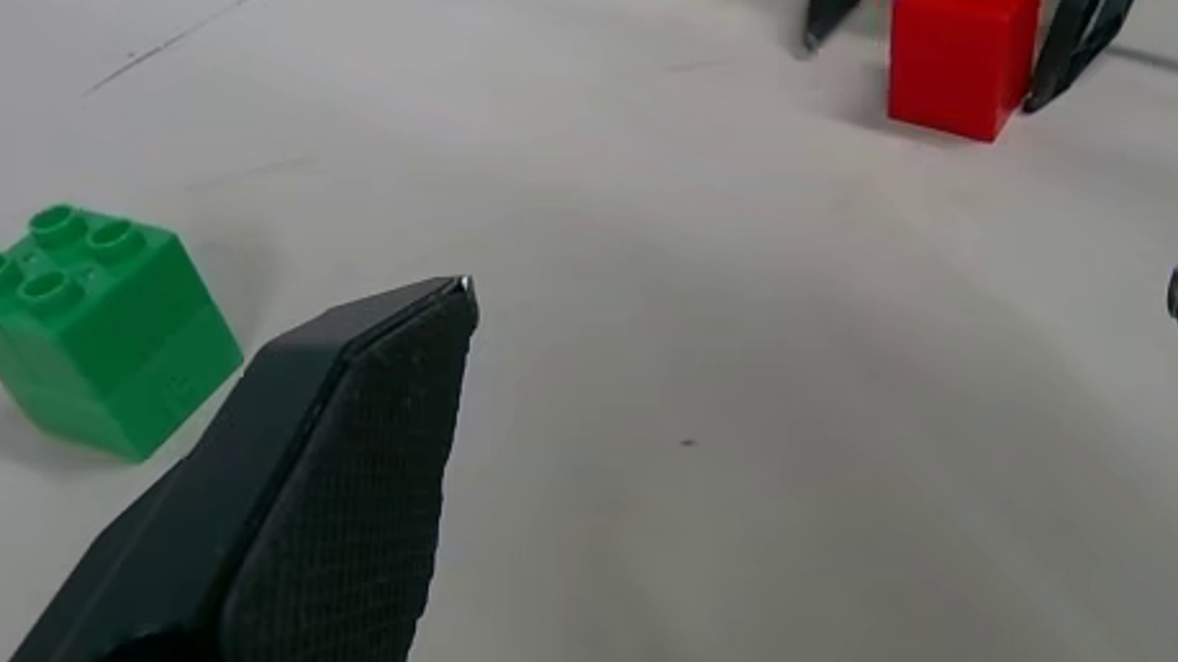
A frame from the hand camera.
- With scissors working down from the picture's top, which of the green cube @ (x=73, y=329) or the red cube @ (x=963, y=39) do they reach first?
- the red cube
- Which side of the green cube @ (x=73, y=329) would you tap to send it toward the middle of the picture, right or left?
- left
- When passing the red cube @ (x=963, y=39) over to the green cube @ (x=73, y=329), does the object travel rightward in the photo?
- no
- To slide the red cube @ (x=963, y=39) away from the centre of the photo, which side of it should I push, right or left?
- left
